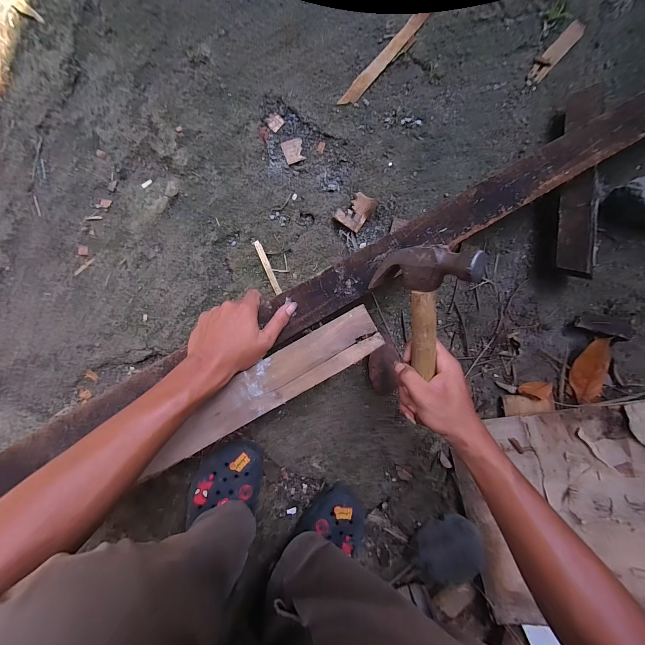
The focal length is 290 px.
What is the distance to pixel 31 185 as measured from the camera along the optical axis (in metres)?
0.454

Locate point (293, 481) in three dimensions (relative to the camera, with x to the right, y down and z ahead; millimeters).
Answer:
(-52, 287, 524)

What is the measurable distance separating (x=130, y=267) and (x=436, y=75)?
61.8cm

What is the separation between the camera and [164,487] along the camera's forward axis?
48.3 centimetres

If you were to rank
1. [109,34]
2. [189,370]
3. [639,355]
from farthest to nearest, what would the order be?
[639,355] > [109,34] > [189,370]

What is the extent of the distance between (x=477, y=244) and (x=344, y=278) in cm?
28.5

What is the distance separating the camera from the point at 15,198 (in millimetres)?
450

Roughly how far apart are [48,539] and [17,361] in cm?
38.9

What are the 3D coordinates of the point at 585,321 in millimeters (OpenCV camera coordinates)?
(469, -2, 520)

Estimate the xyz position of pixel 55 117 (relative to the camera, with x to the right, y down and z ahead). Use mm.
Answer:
(-415, -319, 452)

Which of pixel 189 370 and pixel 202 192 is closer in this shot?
pixel 189 370

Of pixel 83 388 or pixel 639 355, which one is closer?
pixel 83 388

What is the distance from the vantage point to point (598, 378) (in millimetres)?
533

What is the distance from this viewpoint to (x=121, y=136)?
1.520 feet

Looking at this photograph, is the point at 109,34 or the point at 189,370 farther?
the point at 109,34

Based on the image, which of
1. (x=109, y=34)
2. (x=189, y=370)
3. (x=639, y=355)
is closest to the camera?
(x=189, y=370)

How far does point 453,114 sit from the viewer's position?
1.684ft

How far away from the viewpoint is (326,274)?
15.62 inches

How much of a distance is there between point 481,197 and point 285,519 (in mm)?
604

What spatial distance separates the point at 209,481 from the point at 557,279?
691 millimetres

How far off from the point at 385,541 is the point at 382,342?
391 millimetres

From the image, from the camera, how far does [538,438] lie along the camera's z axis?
1.605ft

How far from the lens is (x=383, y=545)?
52.1 cm
